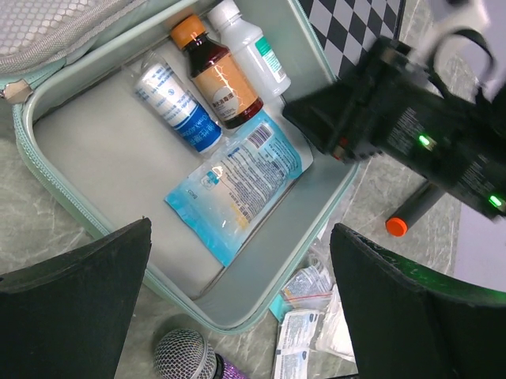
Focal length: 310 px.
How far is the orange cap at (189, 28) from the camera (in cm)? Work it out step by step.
Physical size ≈ 2.8 cm
Endpoints: (174, 40), (200, 21)
Apparent size = √((200 - 174)² + (40 - 21)²) = 32 px
Depth = focal length · physical size / apparent size = 310 · 2.8 / 32 = 27.1 cm
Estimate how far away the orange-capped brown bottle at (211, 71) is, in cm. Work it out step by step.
Physical size ≈ 4.0 cm
Endpoints: (195, 83), (232, 59)
Apparent size = √((232 - 195)² + (83 - 59)²) = 44 px
Depth = focal length · physical size / apparent size = 310 · 4.0 / 44 = 28.2 cm
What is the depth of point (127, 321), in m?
0.123
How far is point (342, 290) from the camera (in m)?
0.127
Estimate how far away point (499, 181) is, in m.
0.192
